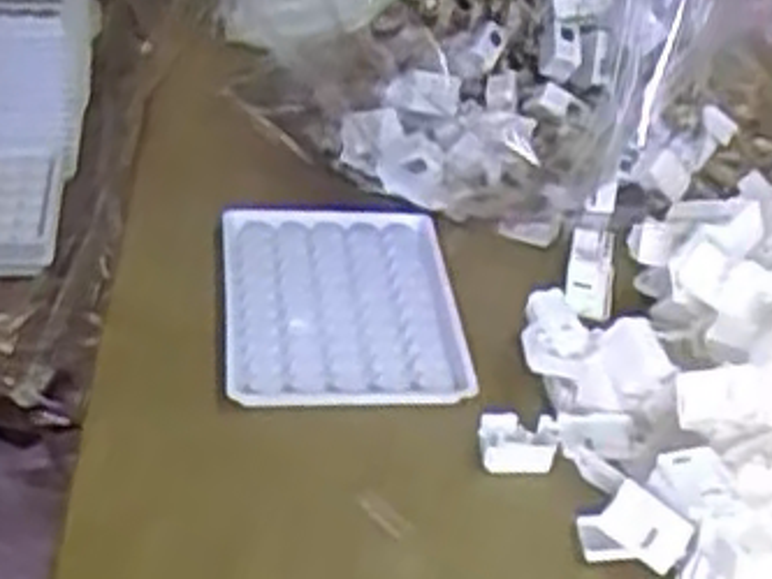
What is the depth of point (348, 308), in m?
0.53
